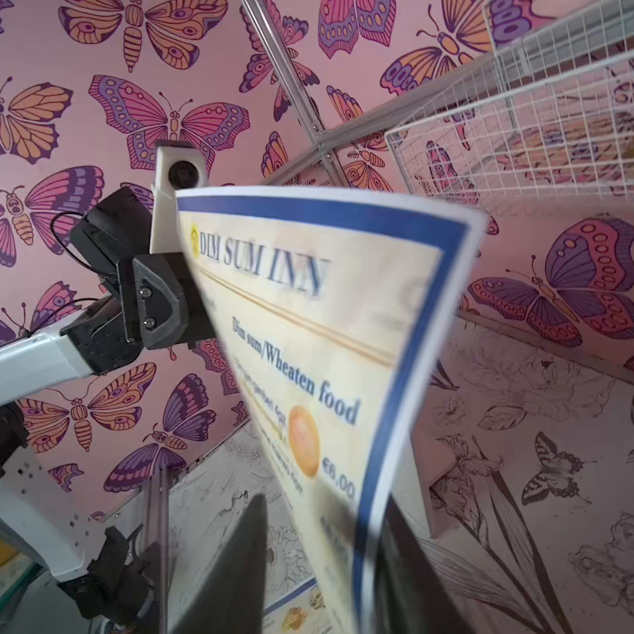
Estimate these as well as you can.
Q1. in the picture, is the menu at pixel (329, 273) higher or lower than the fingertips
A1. higher

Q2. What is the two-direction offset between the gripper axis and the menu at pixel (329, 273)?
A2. 0.2 centimeters right; 6.1 centimeters up

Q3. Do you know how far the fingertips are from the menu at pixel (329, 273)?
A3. 6.1 centimeters

